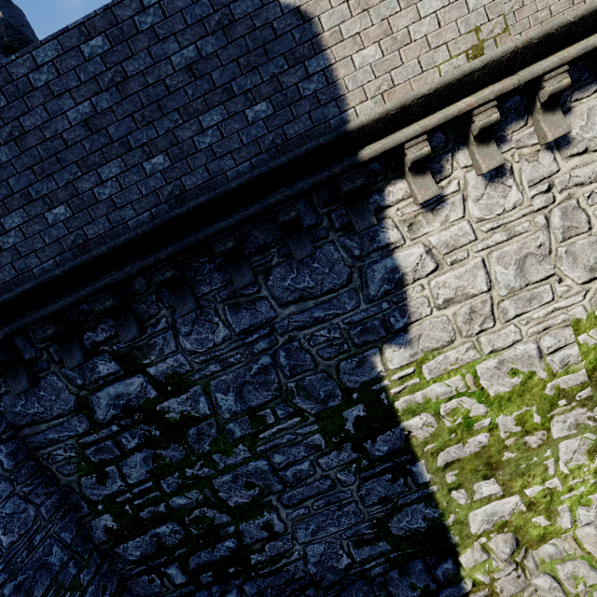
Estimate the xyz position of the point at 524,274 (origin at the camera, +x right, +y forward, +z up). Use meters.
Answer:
(3.63, 4.79, 0.38)

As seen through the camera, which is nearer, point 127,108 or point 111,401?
point 127,108

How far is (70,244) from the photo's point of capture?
4086 mm

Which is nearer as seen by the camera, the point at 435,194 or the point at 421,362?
the point at 435,194

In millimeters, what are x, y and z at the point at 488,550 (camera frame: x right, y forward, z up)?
(3585, 5637, -4765)

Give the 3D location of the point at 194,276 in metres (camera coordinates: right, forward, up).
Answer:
(-1.63, 4.69, 0.34)

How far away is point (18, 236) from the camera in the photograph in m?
4.05

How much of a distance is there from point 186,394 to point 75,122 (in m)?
4.16

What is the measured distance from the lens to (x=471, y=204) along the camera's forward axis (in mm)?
4582

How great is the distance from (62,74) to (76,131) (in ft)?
2.17

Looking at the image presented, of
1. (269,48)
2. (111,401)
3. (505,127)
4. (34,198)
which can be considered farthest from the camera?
(111,401)

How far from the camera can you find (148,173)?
3.95 metres

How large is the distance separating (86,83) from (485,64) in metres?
5.03

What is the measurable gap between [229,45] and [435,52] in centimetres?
259

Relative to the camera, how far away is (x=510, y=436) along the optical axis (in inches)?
208

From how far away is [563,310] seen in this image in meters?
4.90

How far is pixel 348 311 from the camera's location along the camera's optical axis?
4.84m

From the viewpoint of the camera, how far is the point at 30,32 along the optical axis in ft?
30.6

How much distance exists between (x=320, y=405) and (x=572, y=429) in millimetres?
4505

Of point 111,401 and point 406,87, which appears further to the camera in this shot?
point 111,401

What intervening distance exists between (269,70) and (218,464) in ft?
20.0

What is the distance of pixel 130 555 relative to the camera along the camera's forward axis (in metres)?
5.57

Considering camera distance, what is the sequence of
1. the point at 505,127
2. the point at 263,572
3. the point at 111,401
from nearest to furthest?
1. the point at 505,127
2. the point at 111,401
3. the point at 263,572
